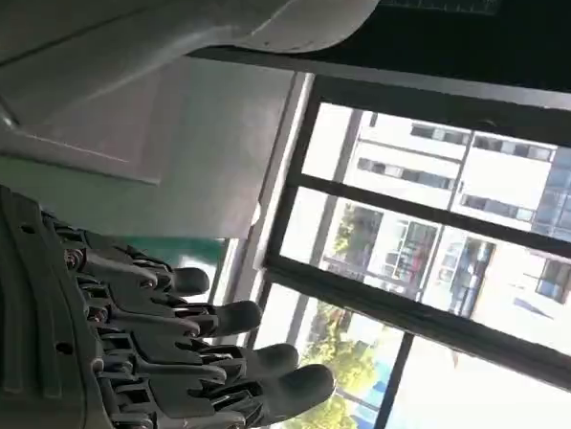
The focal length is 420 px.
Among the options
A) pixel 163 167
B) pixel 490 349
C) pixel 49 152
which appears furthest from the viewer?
pixel 490 349

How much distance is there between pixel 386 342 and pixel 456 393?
424mm

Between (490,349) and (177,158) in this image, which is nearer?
(177,158)

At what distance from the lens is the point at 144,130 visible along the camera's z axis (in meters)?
0.423

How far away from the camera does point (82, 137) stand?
1.156ft

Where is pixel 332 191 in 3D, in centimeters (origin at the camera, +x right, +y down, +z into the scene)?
(27.6, -14.1, 255.0)

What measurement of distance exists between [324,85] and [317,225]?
34.57 inches

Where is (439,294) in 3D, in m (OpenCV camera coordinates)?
(0.846, 0.445, 2.368)

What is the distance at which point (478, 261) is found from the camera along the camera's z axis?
7.673 feet

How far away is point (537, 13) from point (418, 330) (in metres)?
2.184

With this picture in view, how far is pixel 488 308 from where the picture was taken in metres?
2.291

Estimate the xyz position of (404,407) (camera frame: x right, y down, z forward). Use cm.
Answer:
(64.8, 106.6, 232.3)

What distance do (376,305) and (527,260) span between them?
31.91 inches

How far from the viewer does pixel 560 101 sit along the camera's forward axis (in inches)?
12.84

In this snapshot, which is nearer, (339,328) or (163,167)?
(163,167)

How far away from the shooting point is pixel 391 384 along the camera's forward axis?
2.352m

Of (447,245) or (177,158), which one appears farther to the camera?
(447,245)

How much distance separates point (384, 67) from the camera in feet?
1.174

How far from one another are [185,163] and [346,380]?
2.237 meters

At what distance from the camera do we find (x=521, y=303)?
88.75 inches

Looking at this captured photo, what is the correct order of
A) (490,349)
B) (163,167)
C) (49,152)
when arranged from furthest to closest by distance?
(490,349) → (163,167) → (49,152)

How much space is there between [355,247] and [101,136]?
2.258 meters

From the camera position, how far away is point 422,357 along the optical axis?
2.316 meters
